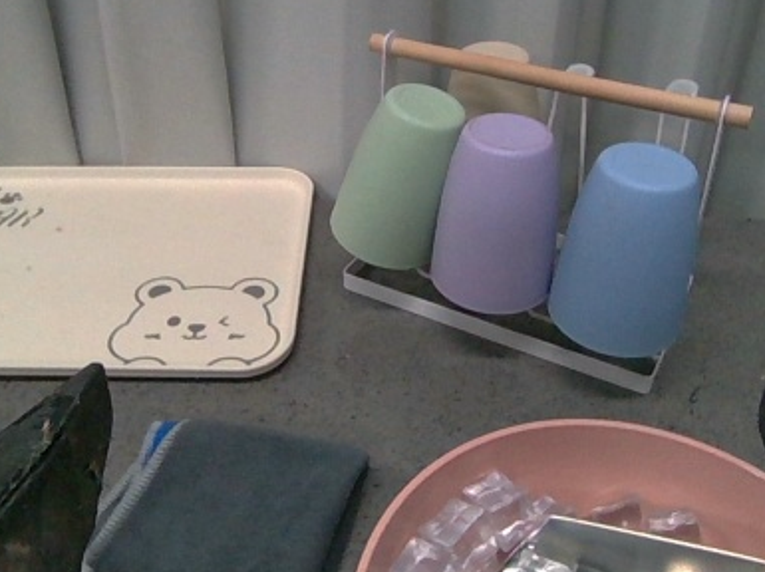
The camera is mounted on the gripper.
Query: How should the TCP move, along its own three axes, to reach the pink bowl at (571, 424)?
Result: right 85 millimeters / down 183 millimeters / forward 174 millimeters
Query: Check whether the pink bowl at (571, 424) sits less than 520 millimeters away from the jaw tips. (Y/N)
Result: Y
